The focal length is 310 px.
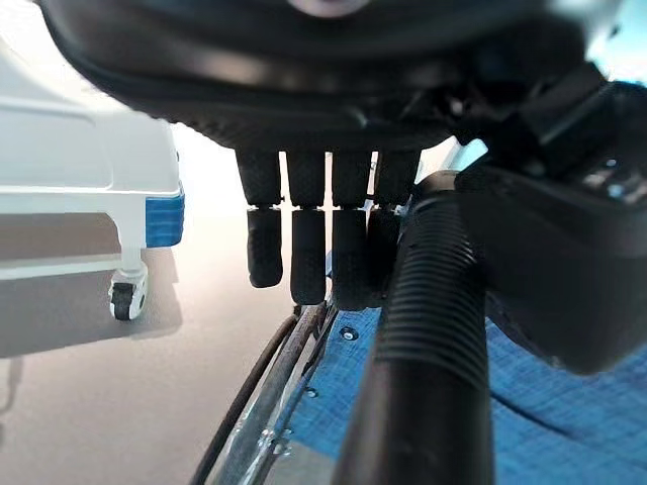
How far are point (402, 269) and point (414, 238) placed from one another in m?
0.011

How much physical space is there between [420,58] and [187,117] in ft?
0.145

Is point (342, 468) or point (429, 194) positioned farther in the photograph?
point (429, 194)

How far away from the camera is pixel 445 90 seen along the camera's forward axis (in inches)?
1.97

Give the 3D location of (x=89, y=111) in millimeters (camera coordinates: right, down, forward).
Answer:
(-226, -129, 277)

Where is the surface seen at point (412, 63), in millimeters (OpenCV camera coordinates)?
(11, -29, 46)

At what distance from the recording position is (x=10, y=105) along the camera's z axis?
0.255m

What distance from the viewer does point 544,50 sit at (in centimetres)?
4.2

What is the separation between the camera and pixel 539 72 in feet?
0.143

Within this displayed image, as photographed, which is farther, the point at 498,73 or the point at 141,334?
the point at 141,334

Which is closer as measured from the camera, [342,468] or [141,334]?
[342,468]

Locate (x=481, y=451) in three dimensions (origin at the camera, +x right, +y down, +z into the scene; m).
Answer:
(0.021, 0.029, 0.045)

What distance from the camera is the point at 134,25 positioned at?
46 millimetres

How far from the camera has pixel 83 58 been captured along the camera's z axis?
0.049m

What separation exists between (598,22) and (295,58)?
0.138 ft

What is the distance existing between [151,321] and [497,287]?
612 millimetres

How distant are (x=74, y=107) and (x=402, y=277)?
0.352 m

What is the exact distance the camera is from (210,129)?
6.5 centimetres

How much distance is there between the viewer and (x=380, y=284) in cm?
11.6

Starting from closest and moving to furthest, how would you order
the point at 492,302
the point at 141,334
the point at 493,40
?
the point at 493,40 < the point at 492,302 < the point at 141,334

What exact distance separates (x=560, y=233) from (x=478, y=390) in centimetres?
2.7

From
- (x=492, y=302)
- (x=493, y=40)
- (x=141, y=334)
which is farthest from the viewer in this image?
(x=141, y=334)

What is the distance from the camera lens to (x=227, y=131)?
0.066 metres
